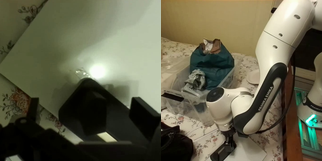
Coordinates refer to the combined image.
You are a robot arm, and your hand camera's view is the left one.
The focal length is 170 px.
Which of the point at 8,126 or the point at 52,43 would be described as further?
the point at 52,43

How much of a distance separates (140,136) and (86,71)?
0.336ft

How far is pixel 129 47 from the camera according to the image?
0.709 feet

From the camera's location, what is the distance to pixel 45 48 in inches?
7.94

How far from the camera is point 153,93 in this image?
0.746 feet

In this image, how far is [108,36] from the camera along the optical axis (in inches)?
8.30

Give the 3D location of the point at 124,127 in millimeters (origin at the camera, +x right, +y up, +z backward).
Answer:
(52, -58, -221)

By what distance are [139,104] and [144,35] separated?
101 mm

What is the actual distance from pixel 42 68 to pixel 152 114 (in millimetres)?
126

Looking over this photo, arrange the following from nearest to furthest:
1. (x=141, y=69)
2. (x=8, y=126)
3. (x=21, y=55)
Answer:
(x=8, y=126) < (x=21, y=55) < (x=141, y=69)

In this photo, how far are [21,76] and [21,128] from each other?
4.33 inches

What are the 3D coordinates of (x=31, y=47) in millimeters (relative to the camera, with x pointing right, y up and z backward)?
(-58, 39, -199)

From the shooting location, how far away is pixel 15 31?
7.72 inches

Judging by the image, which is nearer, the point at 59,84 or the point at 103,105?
the point at 103,105

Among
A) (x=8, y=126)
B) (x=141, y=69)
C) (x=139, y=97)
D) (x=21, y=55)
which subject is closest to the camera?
(x=8, y=126)

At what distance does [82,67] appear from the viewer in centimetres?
21.1

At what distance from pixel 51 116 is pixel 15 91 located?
54 millimetres

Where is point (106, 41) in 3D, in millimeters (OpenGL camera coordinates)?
(30, 46, -211)

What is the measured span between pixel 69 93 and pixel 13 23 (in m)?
0.105

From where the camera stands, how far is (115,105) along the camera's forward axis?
0.216 m

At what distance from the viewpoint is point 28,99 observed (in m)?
0.210

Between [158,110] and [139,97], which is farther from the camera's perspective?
[158,110]

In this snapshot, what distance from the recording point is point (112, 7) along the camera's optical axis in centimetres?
20.7
